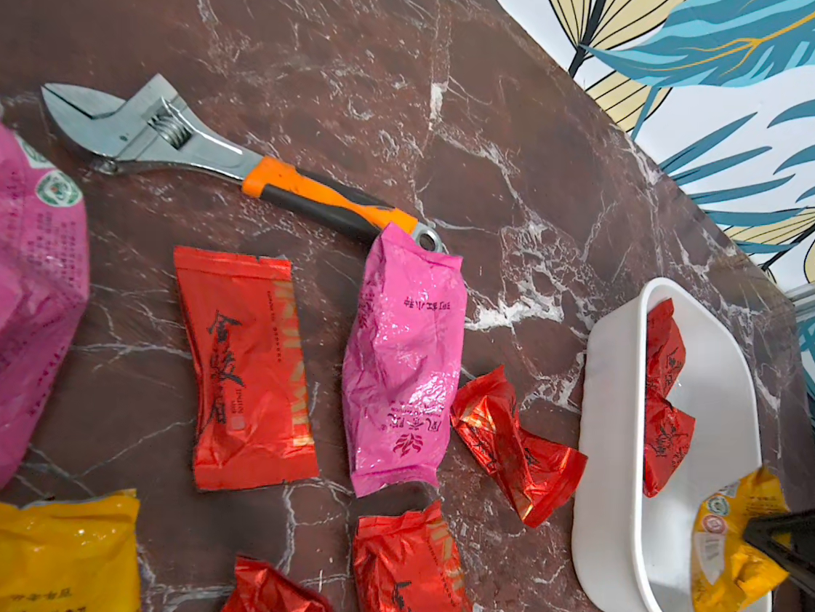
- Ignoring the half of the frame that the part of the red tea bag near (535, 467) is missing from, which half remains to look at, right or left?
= right
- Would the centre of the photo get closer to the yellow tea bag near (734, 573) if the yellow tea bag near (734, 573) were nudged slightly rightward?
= no
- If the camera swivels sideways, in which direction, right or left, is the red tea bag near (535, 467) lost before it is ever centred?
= left
